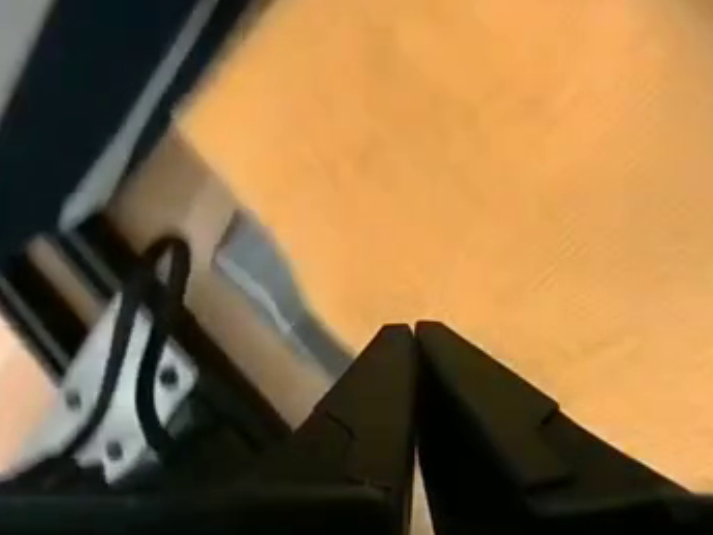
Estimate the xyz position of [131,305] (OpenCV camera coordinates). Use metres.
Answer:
(-0.100, 0.017, 0.294)

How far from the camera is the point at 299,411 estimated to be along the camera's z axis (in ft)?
0.940

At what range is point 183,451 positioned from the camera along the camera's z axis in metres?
0.289

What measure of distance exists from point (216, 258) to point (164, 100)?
0.069m

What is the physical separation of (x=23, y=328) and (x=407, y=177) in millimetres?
224

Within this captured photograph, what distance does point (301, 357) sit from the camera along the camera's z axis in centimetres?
28.0

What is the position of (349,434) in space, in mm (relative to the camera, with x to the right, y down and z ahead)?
(-1, 17, 68)

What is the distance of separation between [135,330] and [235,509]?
0.276 m

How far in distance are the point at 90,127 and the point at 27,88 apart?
0.044 m

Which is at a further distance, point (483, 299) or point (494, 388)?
point (483, 299)

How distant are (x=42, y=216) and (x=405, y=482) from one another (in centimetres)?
24.2

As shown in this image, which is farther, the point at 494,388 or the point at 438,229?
the point at 438,229

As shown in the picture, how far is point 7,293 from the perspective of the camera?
1.121 feet

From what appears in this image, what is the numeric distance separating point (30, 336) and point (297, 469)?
31.9cm

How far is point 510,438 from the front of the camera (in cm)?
6.7

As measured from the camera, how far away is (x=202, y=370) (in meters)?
0.294

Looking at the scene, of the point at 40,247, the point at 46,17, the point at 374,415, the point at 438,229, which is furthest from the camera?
the point at 40,247

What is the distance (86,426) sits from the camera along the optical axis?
1.017 feet

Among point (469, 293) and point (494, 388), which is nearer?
point (494, 388)

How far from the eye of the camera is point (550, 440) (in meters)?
0.067

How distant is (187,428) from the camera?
29.0 cm

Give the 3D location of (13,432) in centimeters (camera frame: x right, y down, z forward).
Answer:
(-19.0, 9.1, 36.7)

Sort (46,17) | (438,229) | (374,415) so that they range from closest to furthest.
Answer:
(374,415)
(46,17)
(438,229)
